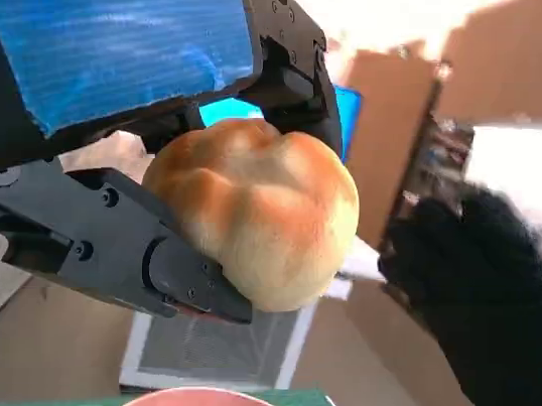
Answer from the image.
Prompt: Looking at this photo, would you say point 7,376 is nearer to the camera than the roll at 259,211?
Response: nope

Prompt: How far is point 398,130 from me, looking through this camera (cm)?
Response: I'd estimate 357 centimetres.

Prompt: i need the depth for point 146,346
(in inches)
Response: It's about 67 inches away.

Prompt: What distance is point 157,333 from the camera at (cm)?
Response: Depth: 171 centimetres.

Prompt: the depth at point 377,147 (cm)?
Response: Depth: 364 centimetres.

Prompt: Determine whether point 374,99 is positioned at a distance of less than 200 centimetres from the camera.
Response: nope

